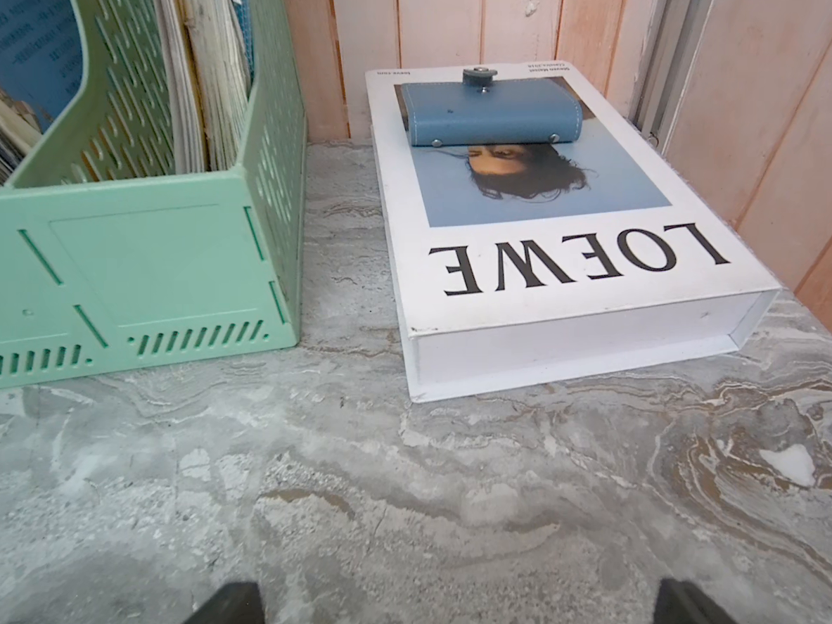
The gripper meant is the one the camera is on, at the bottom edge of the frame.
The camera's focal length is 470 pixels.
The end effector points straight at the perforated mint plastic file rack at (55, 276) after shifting 6.5 inches to the left and 0.9 inches up.
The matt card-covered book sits 6.3 inches from the gripper's fingertips.
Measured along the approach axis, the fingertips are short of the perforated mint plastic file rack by 4.5 inches.
